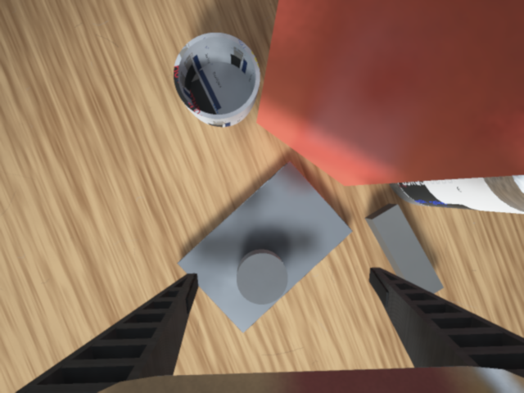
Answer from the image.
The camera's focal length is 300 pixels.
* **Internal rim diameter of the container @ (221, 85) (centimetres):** 5.1 cm
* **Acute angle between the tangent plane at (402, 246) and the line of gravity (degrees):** 90 degrees
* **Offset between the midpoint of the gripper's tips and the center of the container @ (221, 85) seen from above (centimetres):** 12.8 cm
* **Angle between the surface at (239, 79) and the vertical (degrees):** 90 degrees
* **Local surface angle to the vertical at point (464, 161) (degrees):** 0 degrees
